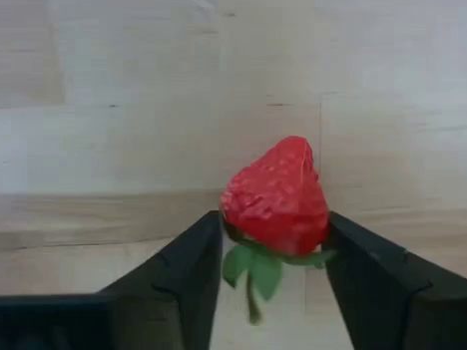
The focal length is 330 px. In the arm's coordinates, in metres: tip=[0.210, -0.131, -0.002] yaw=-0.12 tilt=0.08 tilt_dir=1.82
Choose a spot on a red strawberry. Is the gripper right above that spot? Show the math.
Red strawberry: at (274, 206)
Spot straight below the gripper: (280, 224)
Error right in the image ≈ -0.003 m
Error up in the image ≈ 0.012 m
Image right, in the arm's axes = (cos(yaw), sin(yaw)) = (cos(-0.12), sin(-0.12)) = (0.993, -0.120)
Image up, in the arm's axes = (-sin(yaw), cos(yaw)) = (0.120, 0.993)
Move = error right × image right + error up × image up = -0.003 × (0.993, -0.120) + 0.012 × (0.120, 0.993) = (-0.002, 0.012) m
Goal = tip + move = (0.210, -0.131) + (-0.002, 0.012) = (0.208, -0.119) m
Distance to move = √((-0.002)² + 0.012²) = 0.012 m
Lined up (within 0.02 m)? 0.012 < 0.02, so yes
